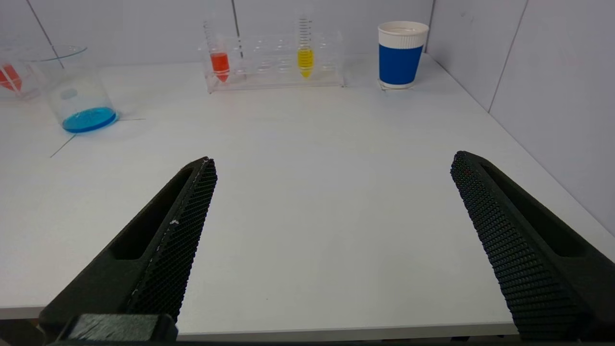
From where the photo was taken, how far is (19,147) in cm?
42.4

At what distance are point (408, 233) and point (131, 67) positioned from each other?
677mm

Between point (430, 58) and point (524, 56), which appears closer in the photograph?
point (524, 56)

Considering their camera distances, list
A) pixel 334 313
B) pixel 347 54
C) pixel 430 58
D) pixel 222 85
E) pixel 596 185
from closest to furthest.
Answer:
pixel 334 313
pixel 596 185
pixel 222 85
pixel 430 58
pixel 347 54

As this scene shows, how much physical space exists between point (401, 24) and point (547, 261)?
519 millimetres

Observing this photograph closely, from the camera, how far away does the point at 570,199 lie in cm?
30.4

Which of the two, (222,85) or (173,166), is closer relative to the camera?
(173,166)

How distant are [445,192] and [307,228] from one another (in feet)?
0.483

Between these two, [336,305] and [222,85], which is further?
[222,85]

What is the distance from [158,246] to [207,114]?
1.410ft

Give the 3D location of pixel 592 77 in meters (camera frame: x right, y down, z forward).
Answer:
(0.254, -0.089, 0.279)

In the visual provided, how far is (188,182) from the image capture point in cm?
10.4

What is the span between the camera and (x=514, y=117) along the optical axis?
0.390m

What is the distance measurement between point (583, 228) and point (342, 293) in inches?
8.86

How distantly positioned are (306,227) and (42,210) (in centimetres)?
27.8

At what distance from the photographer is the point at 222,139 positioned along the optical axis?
0.417 meters

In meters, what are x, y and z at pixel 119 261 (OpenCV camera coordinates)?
(-0.046, 0.020, 0.075)

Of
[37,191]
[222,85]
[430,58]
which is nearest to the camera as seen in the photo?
[37,191]

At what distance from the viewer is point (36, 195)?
343 millimetres

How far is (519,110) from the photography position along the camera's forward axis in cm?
38.1

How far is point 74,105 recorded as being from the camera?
0.426 m

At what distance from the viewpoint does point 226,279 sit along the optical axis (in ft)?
0.817

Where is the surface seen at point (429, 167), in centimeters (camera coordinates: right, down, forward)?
(13.5, -1.0, 35.2)
